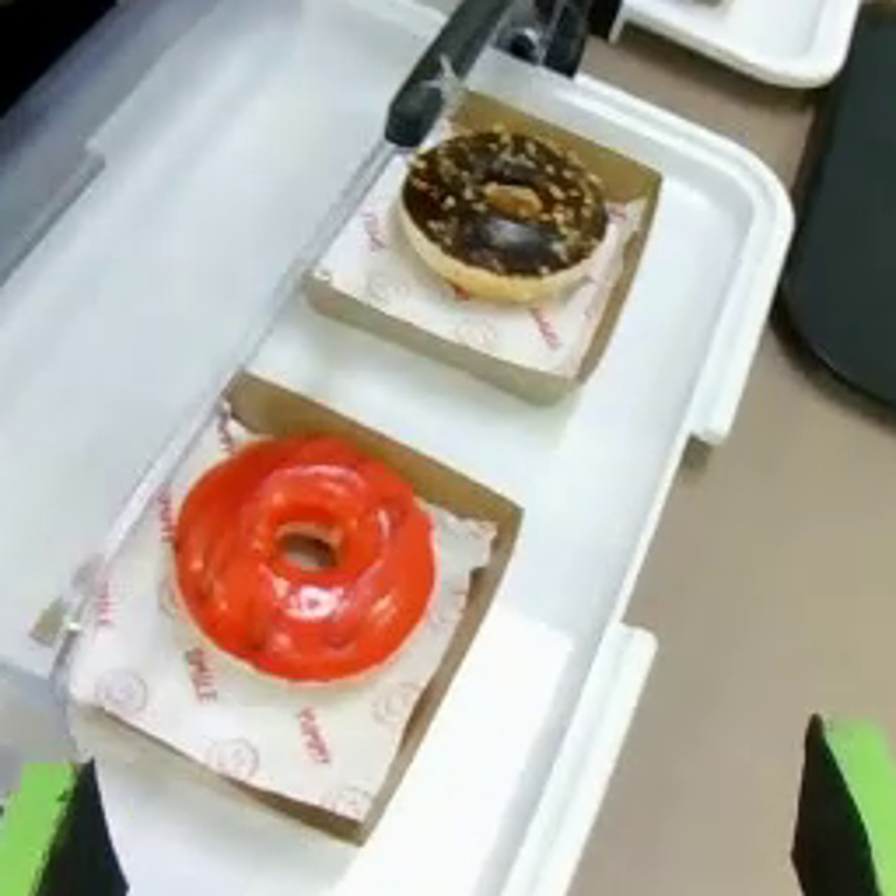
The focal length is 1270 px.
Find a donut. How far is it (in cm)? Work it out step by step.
Position in the image: (299, 544)
Edges: (176, 561), (432, 561)
Size in pixels = 432 − 176 = 256 px
Real size ≈ 8.9 cm
Distance = focal length × real size ÷ size in pixels = 1270 × 8.9 ÷ 256 = 44.2 cm
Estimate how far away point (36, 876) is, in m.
0.113
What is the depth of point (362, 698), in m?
0.430
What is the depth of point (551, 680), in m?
0.452
